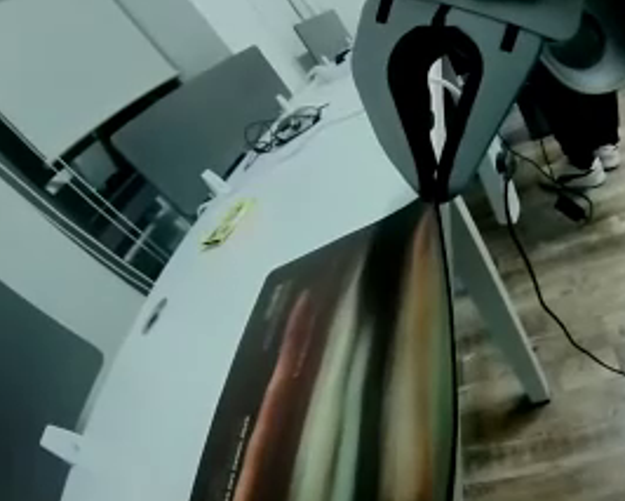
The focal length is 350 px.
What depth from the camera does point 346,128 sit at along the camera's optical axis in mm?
588

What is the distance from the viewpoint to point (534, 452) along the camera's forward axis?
0.66m

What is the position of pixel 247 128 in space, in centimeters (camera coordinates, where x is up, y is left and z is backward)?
(36.4, 19.9, -112.4)

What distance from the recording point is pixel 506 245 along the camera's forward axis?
117.3 cm

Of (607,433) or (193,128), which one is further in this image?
(193,128)

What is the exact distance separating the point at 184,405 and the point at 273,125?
102.4cm

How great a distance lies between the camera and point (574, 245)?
38.64 inches

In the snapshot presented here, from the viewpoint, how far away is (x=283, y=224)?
0.44 metres

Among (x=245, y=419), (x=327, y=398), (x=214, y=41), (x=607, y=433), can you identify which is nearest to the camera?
(x=327, y=398)

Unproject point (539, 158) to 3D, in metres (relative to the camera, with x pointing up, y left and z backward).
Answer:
(0.473, -0.986, -1.419)

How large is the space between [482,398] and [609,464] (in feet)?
1.32

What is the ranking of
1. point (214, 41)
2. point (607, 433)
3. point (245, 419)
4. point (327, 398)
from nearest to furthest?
point (327, 398) < point (245, 419) < point (607, 433) < point (214, 41)

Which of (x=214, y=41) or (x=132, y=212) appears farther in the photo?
(x=214, y=41)

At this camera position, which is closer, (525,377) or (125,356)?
(125,356)

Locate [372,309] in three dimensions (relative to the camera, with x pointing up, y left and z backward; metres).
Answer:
(-0.036, -0.036, -0.218)

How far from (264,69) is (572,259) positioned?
1.26 m

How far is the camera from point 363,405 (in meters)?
0.17

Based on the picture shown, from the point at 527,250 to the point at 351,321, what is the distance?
1137 mm

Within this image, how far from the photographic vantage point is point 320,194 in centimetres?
43.1

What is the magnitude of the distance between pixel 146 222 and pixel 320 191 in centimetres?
73.2

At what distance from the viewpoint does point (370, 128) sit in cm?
51.1

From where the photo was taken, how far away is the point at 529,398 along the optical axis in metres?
0.77

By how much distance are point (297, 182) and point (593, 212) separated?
1.10 metres
